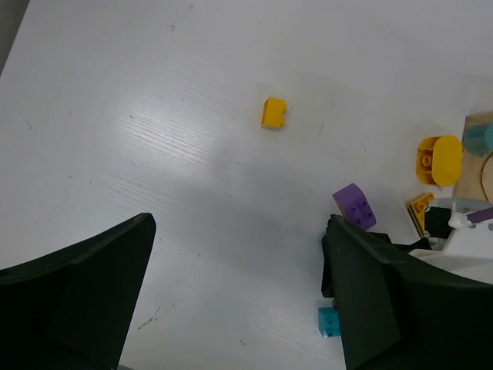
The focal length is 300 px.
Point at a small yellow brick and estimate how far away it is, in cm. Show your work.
Pixel: (273, 112)
Edge pixels: (271, 128), (276, 98)
Span in pixels = √((276 − 271)² + (128 − 98)²) = 30 px
Actual span ≈ 3.5 cm
Depth = focal length × actual span ÷ span in pixels = 300 × 3.5 ÷ 30 = 35.0 cm
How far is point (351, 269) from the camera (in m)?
0.105
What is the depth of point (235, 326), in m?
0.392
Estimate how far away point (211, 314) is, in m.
0.387
